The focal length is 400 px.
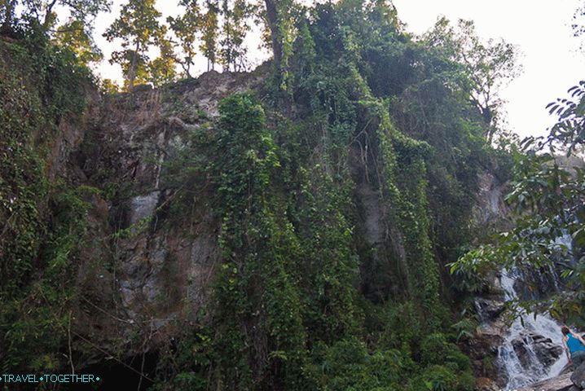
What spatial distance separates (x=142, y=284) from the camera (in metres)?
8.62

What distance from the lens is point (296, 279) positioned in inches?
323

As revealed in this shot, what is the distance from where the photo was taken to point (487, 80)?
1755 cm

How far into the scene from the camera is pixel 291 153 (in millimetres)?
10234

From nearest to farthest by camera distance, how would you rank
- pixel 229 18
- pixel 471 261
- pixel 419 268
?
1. pixel 471 261
2. pixel 419 268
3. pixel 229 18

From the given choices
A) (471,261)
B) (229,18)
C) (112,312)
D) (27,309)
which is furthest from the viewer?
(229,18)

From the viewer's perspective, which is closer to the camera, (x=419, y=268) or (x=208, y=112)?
(x=419, y=268)

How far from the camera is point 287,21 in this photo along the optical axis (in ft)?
40.1

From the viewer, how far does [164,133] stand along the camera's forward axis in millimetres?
11125

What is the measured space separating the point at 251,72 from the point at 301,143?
449cm

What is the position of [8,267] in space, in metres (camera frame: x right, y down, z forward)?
(-4.83, 1.23, 6.73)

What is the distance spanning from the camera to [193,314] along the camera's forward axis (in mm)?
7871

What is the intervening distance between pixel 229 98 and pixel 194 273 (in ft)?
14.4

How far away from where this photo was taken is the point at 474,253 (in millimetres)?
4652

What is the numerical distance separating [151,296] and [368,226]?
5.91 m

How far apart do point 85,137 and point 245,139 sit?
4.51 metres

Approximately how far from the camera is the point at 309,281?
8398 millimetres

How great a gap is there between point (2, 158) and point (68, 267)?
228cm

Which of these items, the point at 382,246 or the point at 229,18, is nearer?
the point at 382,246

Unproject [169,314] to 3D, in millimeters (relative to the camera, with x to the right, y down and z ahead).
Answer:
(-2523, 2439, 8133)

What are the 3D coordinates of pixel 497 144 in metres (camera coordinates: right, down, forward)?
(7.68, -1.91, 14.82)

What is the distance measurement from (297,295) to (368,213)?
425 centimetres

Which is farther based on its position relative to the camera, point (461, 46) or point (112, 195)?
point (461, 46)
